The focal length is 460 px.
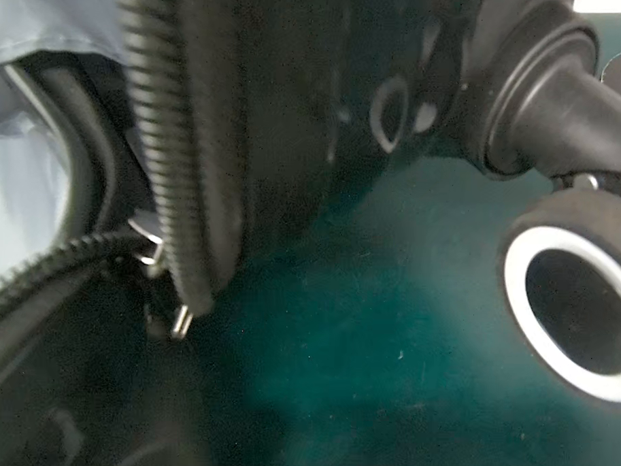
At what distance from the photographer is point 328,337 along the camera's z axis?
0.653 feet

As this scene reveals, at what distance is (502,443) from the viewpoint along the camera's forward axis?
0.157m

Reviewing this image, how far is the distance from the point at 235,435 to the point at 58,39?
0.422 feet

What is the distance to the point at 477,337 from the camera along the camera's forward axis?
187 millimetres

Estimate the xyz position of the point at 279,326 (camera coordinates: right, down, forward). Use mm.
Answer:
(-12, 40, 206)

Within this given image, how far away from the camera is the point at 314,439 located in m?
0.170

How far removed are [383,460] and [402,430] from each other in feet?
0.043

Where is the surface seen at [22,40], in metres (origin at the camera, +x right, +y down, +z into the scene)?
(-0.064, -0.040, 0.125)

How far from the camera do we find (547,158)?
107 millimetres

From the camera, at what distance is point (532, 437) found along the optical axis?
0.156m

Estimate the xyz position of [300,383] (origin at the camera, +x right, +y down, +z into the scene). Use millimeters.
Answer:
(-3, 58, 187)

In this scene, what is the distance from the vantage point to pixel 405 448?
0.533 feet

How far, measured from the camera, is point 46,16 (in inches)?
5.17

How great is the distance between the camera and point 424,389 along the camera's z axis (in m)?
0.176
